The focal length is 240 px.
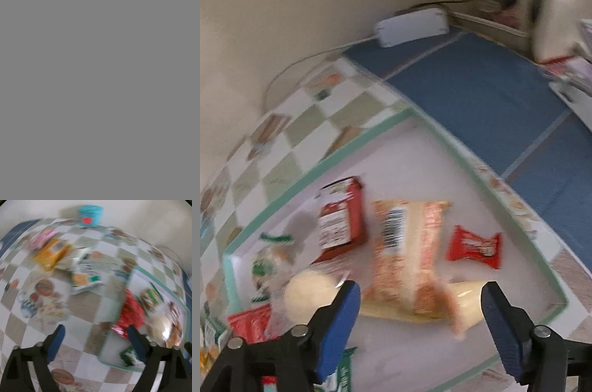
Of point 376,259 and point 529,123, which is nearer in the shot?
point 376,259

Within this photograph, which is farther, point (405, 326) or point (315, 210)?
point (315, 210)

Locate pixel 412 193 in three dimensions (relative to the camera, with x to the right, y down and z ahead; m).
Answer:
(0.015, -0.002, 0.222)

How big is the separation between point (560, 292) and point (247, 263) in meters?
0.335

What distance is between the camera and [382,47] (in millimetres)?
368

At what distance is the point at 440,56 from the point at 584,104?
0.215 meters

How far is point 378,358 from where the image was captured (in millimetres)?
167

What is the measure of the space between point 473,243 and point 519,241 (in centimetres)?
3.8

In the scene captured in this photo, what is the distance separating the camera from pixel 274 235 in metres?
0.252

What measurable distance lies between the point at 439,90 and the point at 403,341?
28.0 centimetres

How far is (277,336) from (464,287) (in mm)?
176

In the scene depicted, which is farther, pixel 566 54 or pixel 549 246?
pixel 566 54

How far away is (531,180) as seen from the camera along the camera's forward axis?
194mm

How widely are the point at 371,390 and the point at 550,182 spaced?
255 mm

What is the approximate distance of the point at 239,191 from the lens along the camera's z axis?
1.055ft

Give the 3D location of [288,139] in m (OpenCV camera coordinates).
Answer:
(-0.163, -0.089, 0.325)

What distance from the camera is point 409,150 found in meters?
0.243

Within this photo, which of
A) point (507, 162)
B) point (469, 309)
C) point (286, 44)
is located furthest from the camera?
point (286, 44)

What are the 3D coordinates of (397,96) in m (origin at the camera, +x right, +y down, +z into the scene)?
(0.000, -0.130, 0.288)

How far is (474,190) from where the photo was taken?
0.199 m

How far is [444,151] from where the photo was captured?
222 mm

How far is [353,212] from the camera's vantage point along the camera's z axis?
0.665ft

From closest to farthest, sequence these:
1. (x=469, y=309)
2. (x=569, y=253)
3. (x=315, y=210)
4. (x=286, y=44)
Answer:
(x=469, y=309), (x=569, y=253), (x=315, y=210), (x=286, y=44)
